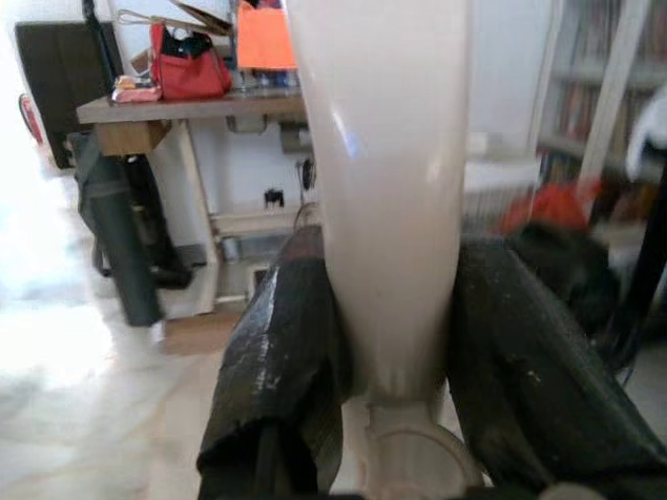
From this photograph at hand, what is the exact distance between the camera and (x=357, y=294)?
6.5cm

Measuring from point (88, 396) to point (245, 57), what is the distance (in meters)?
0.95

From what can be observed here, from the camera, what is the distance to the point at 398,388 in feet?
0.23

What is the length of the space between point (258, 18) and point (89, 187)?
62.3cm

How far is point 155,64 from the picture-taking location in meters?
1.05

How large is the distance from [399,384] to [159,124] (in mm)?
1179

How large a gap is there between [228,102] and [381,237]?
1066 mm

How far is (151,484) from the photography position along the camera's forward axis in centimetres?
88.5

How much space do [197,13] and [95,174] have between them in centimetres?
48.9

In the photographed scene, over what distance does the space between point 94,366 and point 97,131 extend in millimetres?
641

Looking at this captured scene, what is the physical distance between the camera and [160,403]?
1066 millimetres

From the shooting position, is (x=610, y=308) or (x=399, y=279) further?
(x=610, y=308)

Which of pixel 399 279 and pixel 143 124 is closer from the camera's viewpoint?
pixel 399 279

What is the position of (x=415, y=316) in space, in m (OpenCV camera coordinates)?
(0.012, 0.010, 0.065)

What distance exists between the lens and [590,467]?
7.1 centimetres

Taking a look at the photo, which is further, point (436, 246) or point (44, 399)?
point (44, 399)

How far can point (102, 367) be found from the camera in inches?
46.57

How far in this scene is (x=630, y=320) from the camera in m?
0.91

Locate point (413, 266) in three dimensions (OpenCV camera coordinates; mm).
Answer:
(11, 2, 60)

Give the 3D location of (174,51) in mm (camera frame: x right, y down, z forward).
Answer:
(-387, -483, 1029)

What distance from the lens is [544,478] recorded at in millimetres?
78
